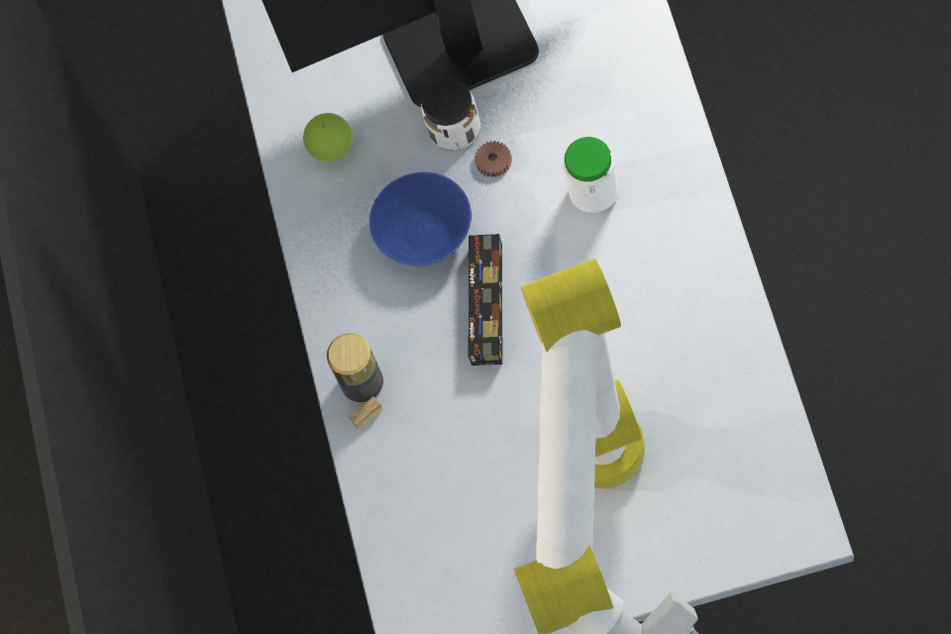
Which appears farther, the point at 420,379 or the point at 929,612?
the point at 929,612

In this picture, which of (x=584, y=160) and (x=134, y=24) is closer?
(x=584, y=160)

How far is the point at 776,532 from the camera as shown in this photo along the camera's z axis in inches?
133.49

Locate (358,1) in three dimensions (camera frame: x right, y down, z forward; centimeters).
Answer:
(-17.7, -47.7, 354.7)

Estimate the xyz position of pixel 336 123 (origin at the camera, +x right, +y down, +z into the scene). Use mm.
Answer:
(-218, -303, 3672)

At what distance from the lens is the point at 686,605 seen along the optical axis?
2980 millimetres

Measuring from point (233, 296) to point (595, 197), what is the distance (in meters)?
1.27

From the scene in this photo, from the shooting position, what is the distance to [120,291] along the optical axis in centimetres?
415.7

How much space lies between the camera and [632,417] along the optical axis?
3320mm

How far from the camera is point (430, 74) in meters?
3.75

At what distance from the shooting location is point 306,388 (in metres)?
4.55

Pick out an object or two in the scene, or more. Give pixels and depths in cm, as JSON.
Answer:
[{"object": "jar", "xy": [450, 114], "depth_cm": 361.7}, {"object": "block", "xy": [366, 412], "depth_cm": 352.1}]

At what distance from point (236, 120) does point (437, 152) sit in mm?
1190

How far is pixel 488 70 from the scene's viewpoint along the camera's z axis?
3738mm

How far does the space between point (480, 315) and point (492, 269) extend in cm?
7.7

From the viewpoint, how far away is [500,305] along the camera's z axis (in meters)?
3.56

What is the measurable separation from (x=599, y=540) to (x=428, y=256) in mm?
532

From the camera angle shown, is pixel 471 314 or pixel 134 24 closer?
pixel 471 314
